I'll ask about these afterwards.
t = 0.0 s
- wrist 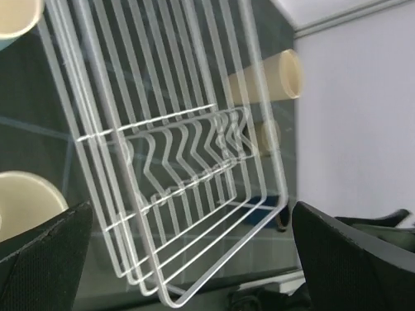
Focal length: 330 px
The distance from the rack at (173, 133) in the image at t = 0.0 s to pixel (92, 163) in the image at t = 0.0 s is 0.156 metres.
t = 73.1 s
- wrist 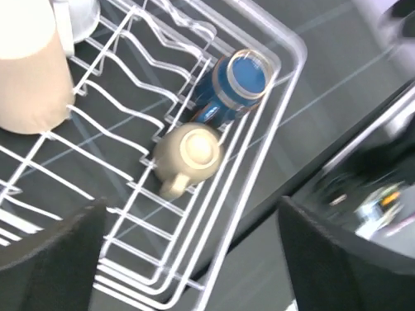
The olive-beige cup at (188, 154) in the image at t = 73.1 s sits 0.318 metres from the camera.
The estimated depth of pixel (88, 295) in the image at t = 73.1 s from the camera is 0.122 metres.
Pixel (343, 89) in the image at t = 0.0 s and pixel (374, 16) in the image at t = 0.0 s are 0.215 metres apart.
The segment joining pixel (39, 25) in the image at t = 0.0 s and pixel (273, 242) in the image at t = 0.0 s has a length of 0.619 metres.
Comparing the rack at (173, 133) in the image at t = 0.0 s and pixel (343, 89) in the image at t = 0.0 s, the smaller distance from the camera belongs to the rack at (173, 133) in the image at t = 0.0 s.
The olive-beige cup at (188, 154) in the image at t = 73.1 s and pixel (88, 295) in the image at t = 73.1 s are 0.206 metres apart.
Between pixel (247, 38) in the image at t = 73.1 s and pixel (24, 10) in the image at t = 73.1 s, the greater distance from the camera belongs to pixel (247, 38) in the image at t = 73.1 s.
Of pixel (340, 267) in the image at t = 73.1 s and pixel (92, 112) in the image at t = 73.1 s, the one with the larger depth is pixel (92, 112) in the image at t = 73.1 s.
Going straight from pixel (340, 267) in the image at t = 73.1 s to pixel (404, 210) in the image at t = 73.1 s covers 0.523 metres.
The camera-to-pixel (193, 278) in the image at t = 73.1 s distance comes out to 0.374 metres.
